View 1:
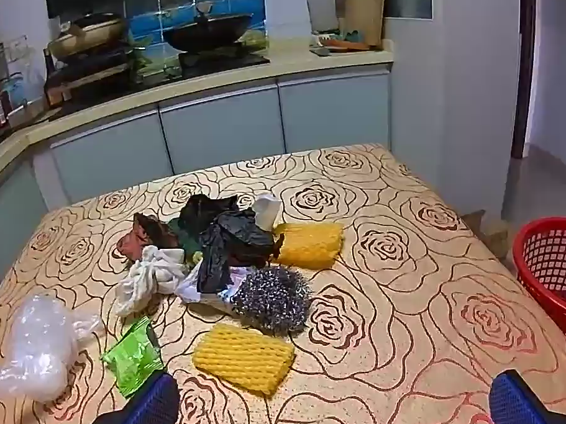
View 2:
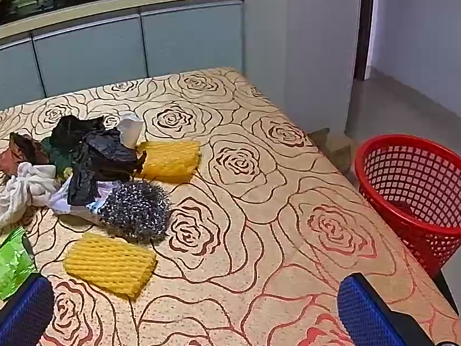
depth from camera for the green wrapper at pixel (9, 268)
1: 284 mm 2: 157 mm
1

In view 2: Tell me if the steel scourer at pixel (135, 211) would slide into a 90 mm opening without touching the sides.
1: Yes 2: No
1

